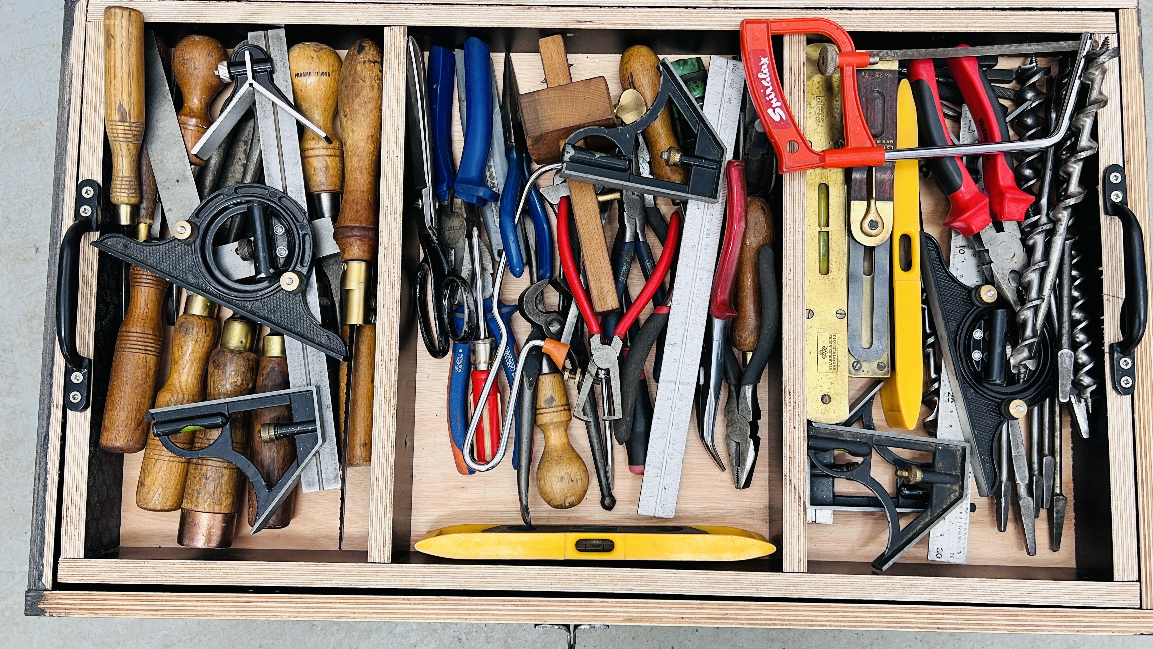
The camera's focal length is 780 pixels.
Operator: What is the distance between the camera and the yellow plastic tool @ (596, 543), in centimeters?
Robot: Maybe 48.8 cm.
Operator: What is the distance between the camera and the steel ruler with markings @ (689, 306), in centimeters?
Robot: Maybe 51.8 cm.
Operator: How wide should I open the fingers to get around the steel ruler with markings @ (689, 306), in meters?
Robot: My estimate is 0.024 m.
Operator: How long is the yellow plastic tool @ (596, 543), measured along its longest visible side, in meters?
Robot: Maybe 0.227 m.
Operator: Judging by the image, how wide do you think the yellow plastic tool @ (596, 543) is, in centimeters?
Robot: My estimate is 2.0 cm.
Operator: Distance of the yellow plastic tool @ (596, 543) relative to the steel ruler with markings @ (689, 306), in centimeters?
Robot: Roughly 16.5 cm.
